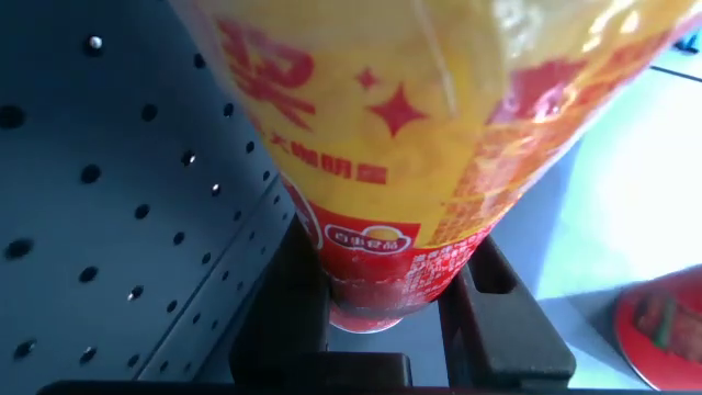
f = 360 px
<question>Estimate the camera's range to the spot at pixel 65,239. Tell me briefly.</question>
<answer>Roughly 11 centimetres.</answer>
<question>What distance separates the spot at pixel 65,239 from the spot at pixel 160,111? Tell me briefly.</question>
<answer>Around 5 centimetres, point to point.</answer>
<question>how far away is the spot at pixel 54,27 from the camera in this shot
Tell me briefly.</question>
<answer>Maybe 8 centimetres.</answer>
